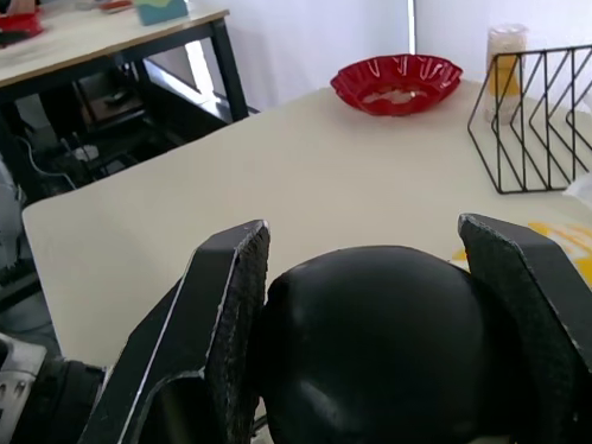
<question>distance the surface at 367,406 and the surface at 199,341
In inches, please. Leave out the unit.</question>
<answer>0.9</answer>
<question>What's the distance from my viewpoint to the surface at 350,403 in inches? Leave out the unit.</question>
<answer>2.5</answer>
<question>Guess how far the surface at 431,284 is from the lens. In inches, please. Leave out the unit.</question>
<answer>2.9</answer>
<question>Which is at a greater distance from the camera, the surface at 199,341 or the surface at 433,88?</question>
<answer>surface at 433,88</answer>
<question>The surface at 431,284 from the surface at 317,392, distance in inches? Leave out the unit.</question>
<answer>1.0</answer>
<question>From the camera, how far is the surface at 71,435 in inches? Leave out the unit.</question>
<answer>12.5</answer>
